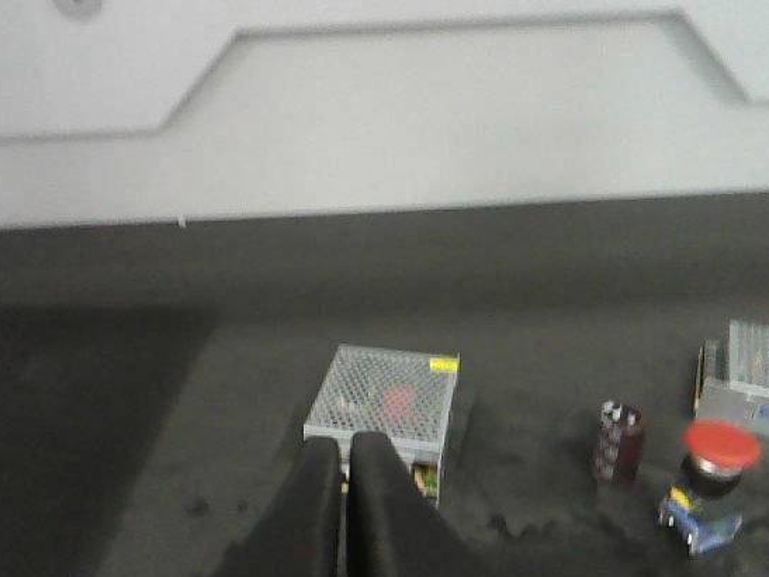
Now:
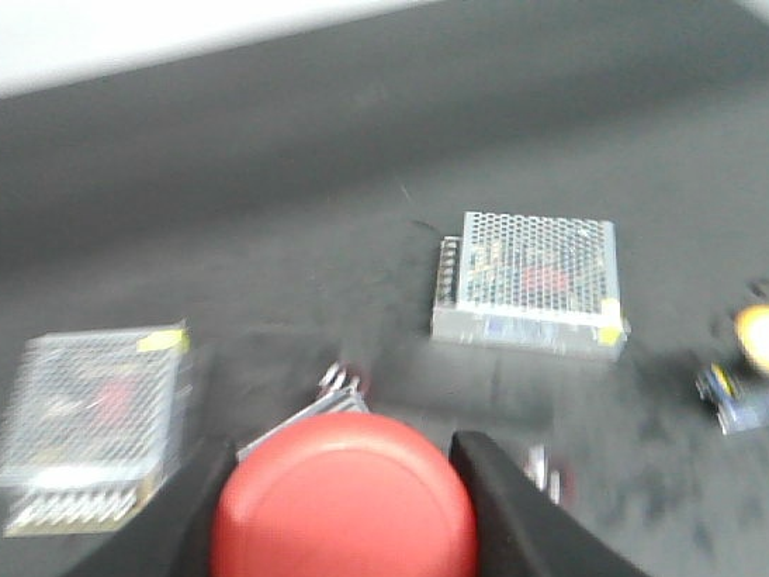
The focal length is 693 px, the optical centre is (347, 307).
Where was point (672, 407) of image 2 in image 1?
out of view
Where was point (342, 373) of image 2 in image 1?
[618, 408]
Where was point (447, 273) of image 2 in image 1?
[711, 366]
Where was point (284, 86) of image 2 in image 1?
[536, 230]
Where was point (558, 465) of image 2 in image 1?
out of view
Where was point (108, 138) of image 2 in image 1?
[385, 246]
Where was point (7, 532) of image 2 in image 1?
hidden
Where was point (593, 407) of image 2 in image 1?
out of view
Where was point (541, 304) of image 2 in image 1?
out of view
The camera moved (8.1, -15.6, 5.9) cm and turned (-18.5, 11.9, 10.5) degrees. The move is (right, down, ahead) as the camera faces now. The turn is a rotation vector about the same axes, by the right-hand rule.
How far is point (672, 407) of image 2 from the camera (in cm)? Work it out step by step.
In image 1: out of view, so can't triangulate
Depth by eye ≈ 46.4 cm
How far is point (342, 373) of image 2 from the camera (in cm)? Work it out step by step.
In image 1: (618, 408)
Lens distortion: small
Corrected for the turn = (618, 408) rotated by (18.5, -11.9, -10.5) degrees = (458, 147)
Shift in y = 147 - 373 = -226 px
Pixels from centre = 147 - 307 = -160 px
Depth = (focal length · move down - pixels from centre · move ahead) / shift = (693 · (-15.6) - (-160) · 5.9) / (-226) = (-10810.8 - (-944)) / (-226) = -9866.8 / (-226) = 43.7 cm
